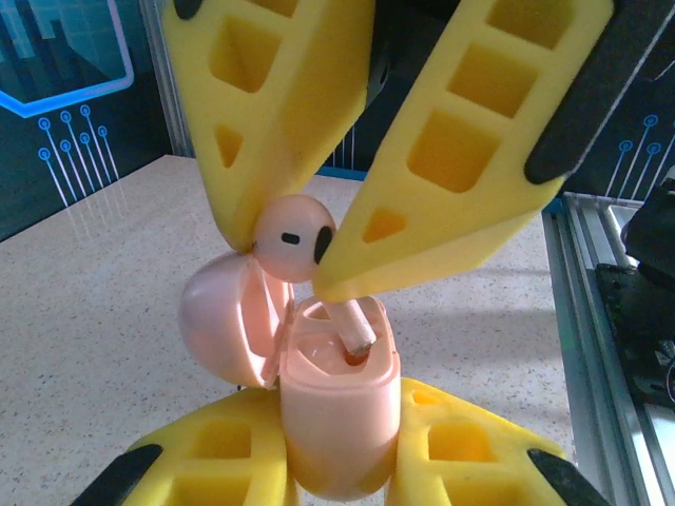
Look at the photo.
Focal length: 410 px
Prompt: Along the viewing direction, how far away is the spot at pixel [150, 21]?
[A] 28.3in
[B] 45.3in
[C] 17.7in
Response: [A]

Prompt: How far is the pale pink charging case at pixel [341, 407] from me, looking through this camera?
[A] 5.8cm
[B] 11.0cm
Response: [A]

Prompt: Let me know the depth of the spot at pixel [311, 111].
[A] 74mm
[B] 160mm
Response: [A]

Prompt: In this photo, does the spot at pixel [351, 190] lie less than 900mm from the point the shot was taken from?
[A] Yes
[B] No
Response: [A]

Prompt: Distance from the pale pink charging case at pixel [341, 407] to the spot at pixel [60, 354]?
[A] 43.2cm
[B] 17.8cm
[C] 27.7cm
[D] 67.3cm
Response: [A]

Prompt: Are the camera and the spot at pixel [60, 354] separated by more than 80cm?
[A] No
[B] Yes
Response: [A]

